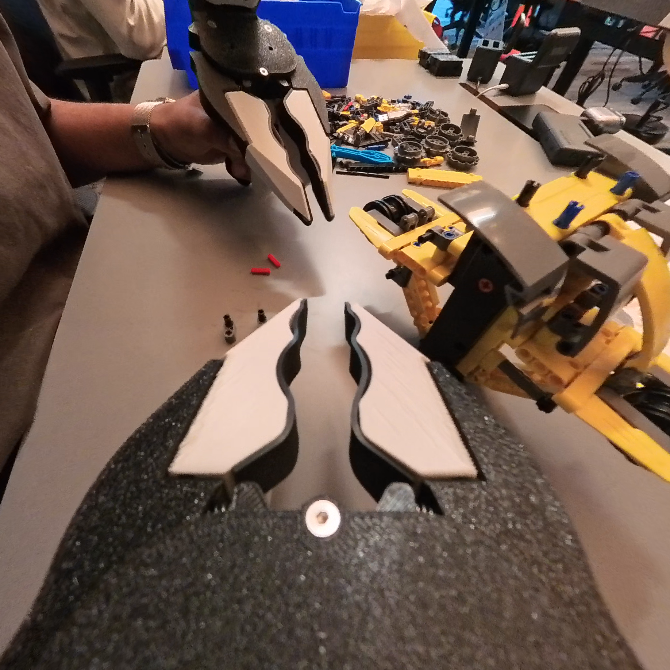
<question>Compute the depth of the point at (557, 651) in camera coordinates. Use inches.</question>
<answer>1.6 in, roughly.</answer>
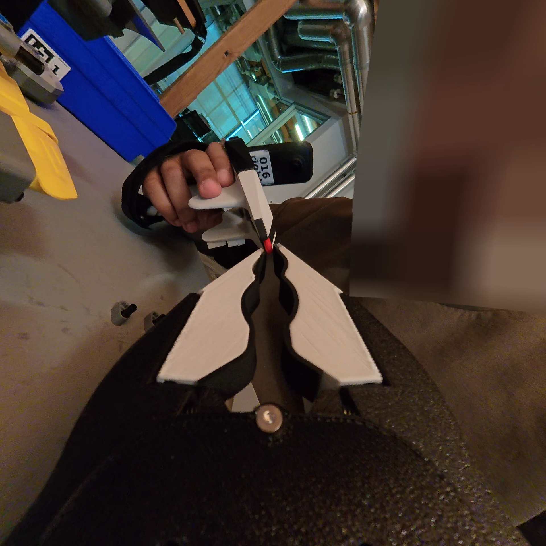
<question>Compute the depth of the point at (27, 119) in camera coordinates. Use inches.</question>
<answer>3.2 in, roughly.</answer>
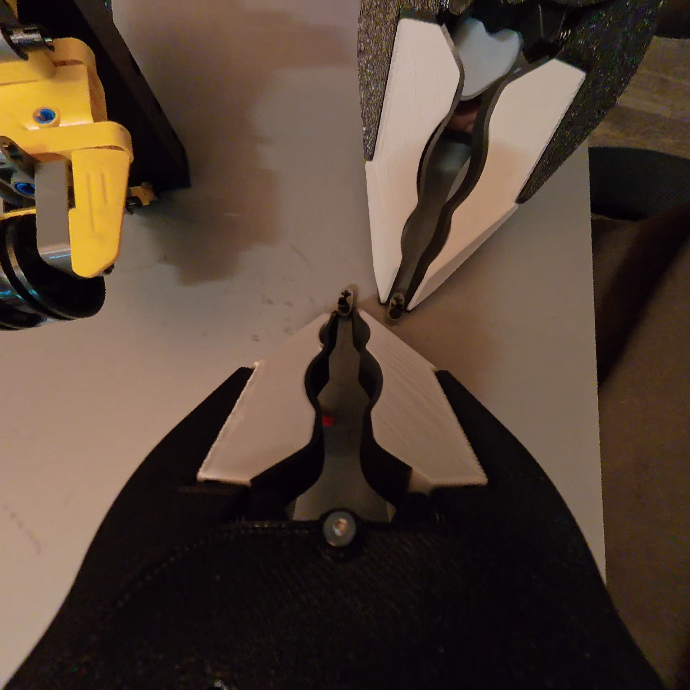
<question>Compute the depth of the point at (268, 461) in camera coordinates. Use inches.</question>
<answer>2.7 in, roughly.</answer>
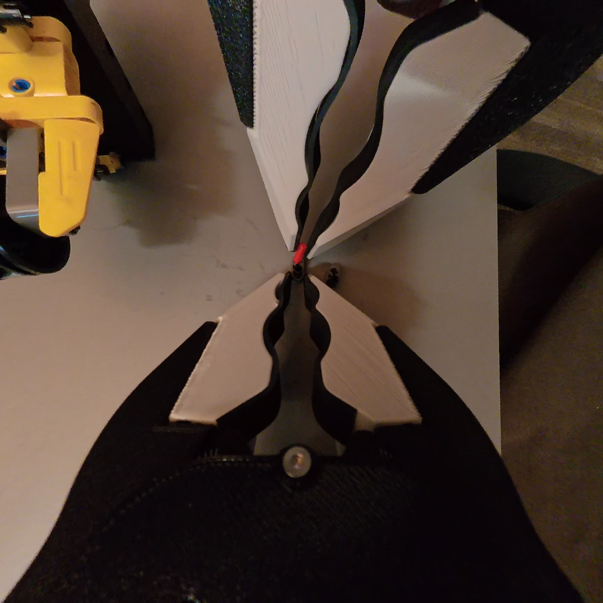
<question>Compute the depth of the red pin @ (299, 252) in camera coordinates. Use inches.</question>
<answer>5.5 in, roughly.</answer>
